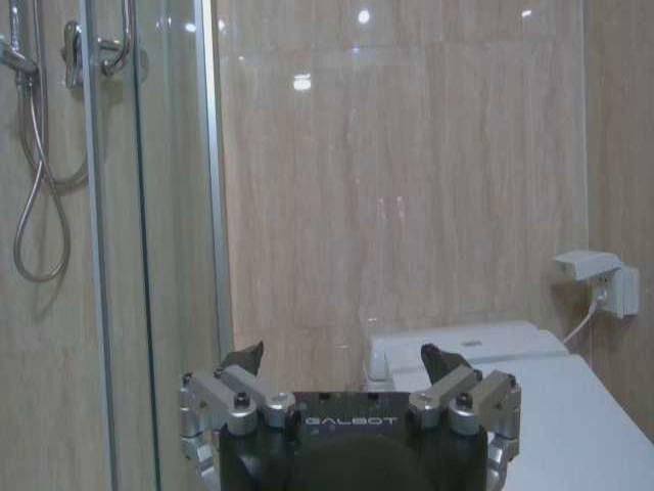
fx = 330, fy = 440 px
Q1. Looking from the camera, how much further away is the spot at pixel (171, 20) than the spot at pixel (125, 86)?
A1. 17.3 cm.

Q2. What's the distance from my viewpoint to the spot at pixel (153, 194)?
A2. 56.9 cm.

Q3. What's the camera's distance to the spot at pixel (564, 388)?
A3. 60.9 cm.

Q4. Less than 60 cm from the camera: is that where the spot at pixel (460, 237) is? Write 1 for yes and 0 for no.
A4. 0

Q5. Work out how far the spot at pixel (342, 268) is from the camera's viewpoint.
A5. 92.0 cm.

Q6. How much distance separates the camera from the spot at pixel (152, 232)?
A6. 54.9 cm.

